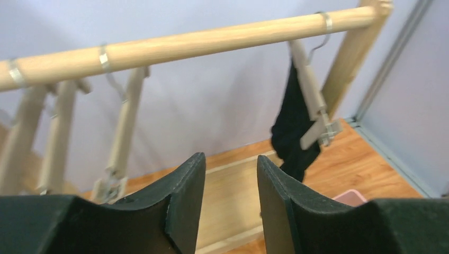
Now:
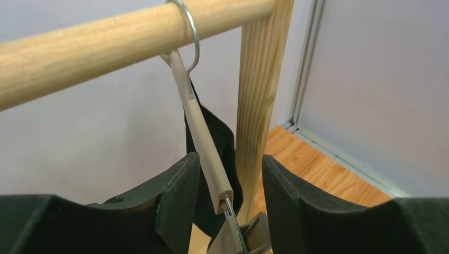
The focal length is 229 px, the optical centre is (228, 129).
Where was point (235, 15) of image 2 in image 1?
[349, 25]
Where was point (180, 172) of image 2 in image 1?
on the gripper
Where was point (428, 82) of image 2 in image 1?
out of view
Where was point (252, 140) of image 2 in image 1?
[327, 105]
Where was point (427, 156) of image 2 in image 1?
out of view
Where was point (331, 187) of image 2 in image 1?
[374, 179]
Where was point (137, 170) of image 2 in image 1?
[228, 116]
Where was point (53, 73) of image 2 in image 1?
[273, 37]
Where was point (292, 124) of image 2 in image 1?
[354, 121]
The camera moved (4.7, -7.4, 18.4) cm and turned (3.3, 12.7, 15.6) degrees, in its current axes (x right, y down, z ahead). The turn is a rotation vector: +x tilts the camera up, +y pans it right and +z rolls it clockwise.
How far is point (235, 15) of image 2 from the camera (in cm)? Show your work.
Same point in image 1: (349, 25)
Lens distortion: small
Without the rotation = (349, 25) rotated by (-3.3, -12.7, -15.6) degrees = (262, 28)
Shift in x = 262 - 235 = 27 px
Pixels from centre = 262 - 228 = 34 px
Depth = (focal length * move right - pixels from centre * move ahead) / shift = (229 * 4.7 - 34 * 18.4) / 27 = (1076.3 - 625.6) / 27 = 450.7 / 27 = 16.7 cm
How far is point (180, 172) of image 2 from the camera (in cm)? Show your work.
Same point in image 1: it moves with the camera, so can't triangulate
Depth by eye ~ 10.9 cm
